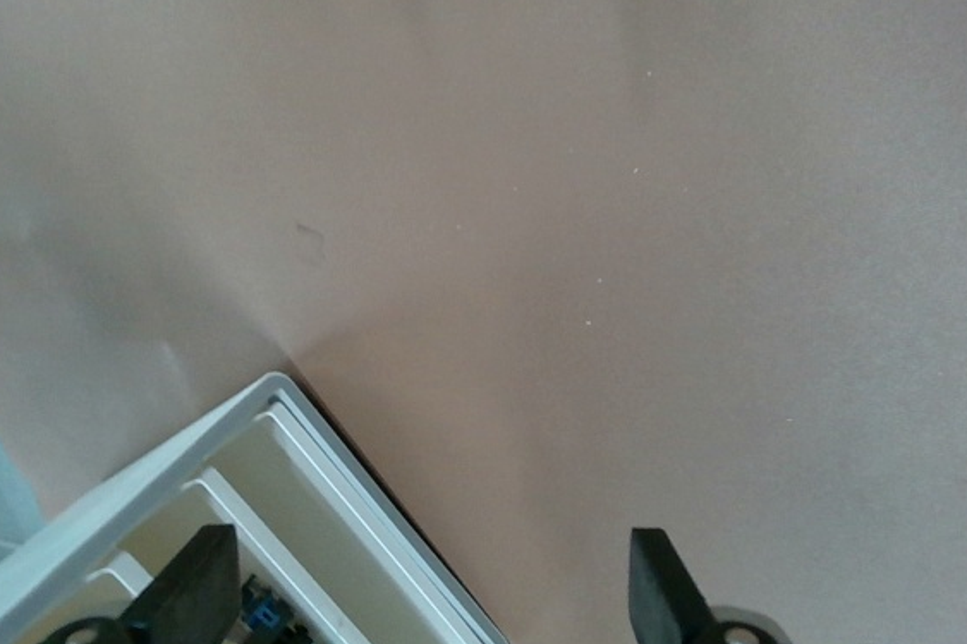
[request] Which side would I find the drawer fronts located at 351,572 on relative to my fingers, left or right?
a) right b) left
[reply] b
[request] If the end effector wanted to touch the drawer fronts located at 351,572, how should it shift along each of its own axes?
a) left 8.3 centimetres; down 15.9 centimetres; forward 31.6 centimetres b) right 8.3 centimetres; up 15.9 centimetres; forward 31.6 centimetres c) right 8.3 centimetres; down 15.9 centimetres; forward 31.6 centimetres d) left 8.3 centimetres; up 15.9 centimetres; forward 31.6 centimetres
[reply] a
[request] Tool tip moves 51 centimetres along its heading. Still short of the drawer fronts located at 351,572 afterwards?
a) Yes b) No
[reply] b
